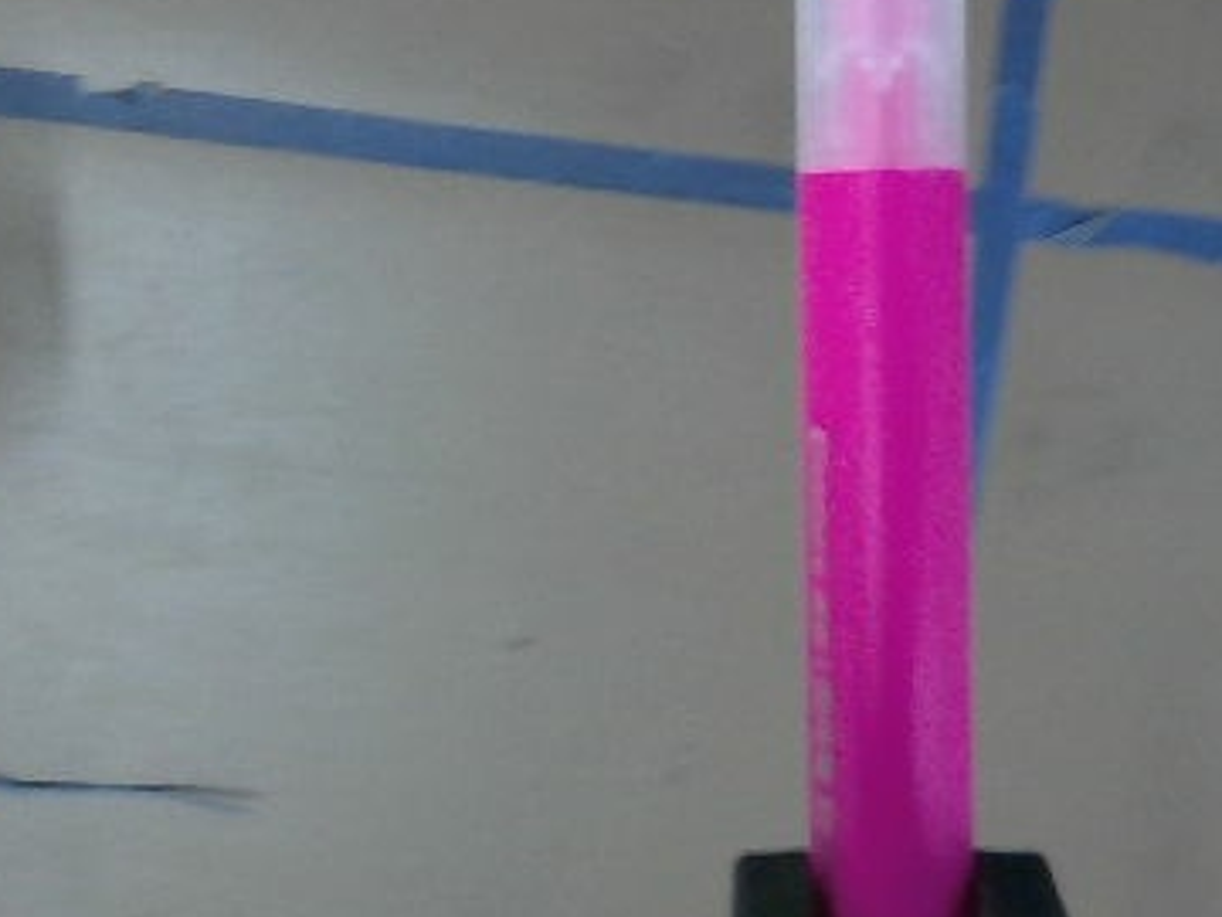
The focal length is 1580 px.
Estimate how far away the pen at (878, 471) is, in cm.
14.5
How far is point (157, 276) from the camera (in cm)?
33.4
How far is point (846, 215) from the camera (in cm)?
13.9
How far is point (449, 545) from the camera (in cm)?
35.1
